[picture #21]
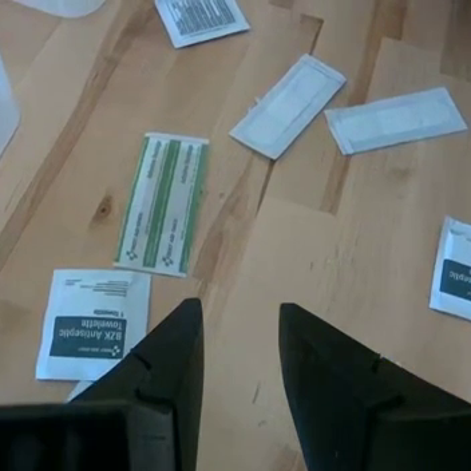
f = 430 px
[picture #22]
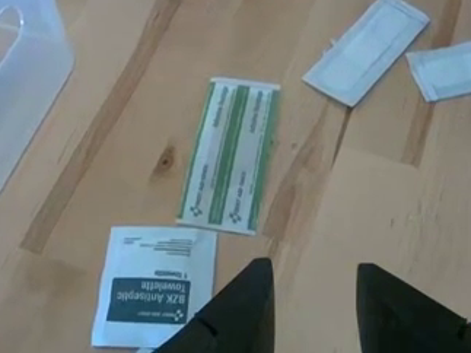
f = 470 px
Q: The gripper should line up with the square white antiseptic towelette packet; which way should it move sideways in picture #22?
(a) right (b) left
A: (b)
